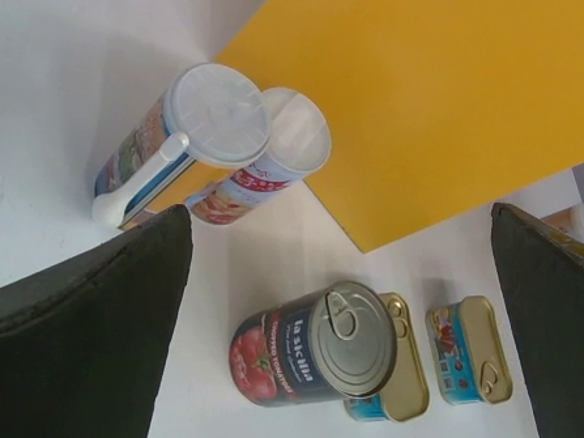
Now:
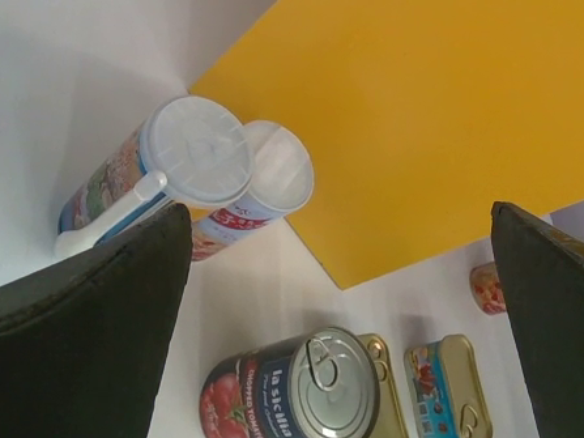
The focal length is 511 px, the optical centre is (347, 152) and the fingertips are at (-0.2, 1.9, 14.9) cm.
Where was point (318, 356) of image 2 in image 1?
[336, 308]
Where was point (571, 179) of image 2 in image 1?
[583, 139]
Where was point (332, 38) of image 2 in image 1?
[344, 6]
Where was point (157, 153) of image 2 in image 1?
[179, 116]
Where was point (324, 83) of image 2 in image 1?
[339, 49]
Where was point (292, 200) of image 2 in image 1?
[309, 162]
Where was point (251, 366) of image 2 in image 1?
[275, 319]
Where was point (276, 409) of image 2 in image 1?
[298, 356]
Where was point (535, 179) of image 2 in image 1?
[547, 141]
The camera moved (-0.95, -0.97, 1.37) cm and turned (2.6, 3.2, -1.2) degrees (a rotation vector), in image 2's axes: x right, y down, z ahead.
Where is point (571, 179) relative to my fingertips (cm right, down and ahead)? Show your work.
In image 1: (583, 139)
Lens distortion: small
Corrected for the turn = (583, 139) rotated by (-2.6, -3.2, 1.2) degrees = (549, 167)
Shift in x = 549 − 571 = -22 px
Pixels from centre = 549 − 347 = 202 px
Depth = (focal length × move right − pixels from centre × move ahead) / shift = (511 × (-0.95) − 202 × 1.37) / (-22) = (-485.45 − 276.74) / (-22) = -762.19 / (-22) = 34.6 cm
Right of the camera ≈ 15.3 cm
Down from the camera ≈ 1.9 cm
From the fingertips = (right, down, depth) − fingertips = (15.3, 1.9, 34.6) − (-0.2, 1.9, 14.9) = (15.5, 0.0, 19.7) cm
Is that point where the fingertips would close? no
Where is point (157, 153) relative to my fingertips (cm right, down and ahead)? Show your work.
In image 1: (179, 116)
Lens distortion: small
Corrected for the turn = (179, 116) rotated by (-2.6, -3.2, 1.2) degrees = (148, 135)
Shift in y = 135 − 153 = -18 px
Pixels from centre = 135 − 152 = -17 px
Depth = (focal length × move down − pixels from centre × move ahead) / shift = (511 × (-0.97) − (-17) × 1.37) / (-18) = (-495.67 − (-23.29)) / (-18) = -472.38 / (-18) = 26.2 cm
Right of the camera = (x − centre x) × depth / focal length = (157 − 347) × 26.2 / 511 = -9.7 cm
Down from the camera = (y − centre y) × depth / focal length = (153 − 152) × 26.2 / 511 = 0.1 cm
From the fingertips = (right, down, depth) − fingertips = (-9.7, 0.1, 26.2) − (-0.2, 1.9, 14.9) = (-9.5, -1.8, 11.3) cm
Is that point where the fingertips would close? no
